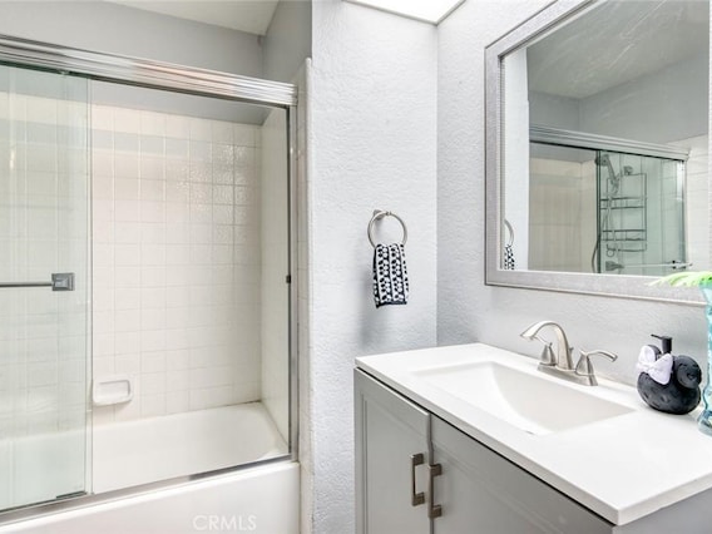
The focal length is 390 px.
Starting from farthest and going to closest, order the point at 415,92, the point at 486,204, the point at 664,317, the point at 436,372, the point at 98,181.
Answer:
the point at 98,181, the point at 415,92, the point at 486,204, the point at 436,372, the point at 664,317

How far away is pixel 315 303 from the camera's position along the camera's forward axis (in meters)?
1.47

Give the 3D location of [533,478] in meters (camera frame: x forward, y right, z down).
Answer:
(0.60, 0.28, 0.33)

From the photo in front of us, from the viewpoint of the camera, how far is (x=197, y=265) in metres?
2.30

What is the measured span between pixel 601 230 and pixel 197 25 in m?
2.32

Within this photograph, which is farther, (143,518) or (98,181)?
(98,181)

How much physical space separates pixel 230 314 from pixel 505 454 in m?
2.01

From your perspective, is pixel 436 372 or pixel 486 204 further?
pixel 486 204

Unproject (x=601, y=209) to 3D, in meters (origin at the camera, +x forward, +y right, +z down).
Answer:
(1.04, 0.66, -0.15)

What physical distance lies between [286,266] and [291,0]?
119 cm

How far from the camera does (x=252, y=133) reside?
238 cm

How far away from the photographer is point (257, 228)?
2416 mm

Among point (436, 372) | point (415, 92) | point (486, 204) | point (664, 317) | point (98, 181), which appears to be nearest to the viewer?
point (664, 317)

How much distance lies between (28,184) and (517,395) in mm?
1839

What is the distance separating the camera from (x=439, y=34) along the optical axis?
1657 mm

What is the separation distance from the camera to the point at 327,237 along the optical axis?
4.87 feet

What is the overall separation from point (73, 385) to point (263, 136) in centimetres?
161

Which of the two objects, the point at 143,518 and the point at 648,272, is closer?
the point at 648,272

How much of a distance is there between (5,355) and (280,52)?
1.77 metres

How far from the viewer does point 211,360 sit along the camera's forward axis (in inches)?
91.7

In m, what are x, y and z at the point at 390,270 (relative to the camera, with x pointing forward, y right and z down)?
(1.45, 0.13, 0.01)

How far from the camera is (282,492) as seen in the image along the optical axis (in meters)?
1.58

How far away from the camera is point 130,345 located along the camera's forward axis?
7.08 feet
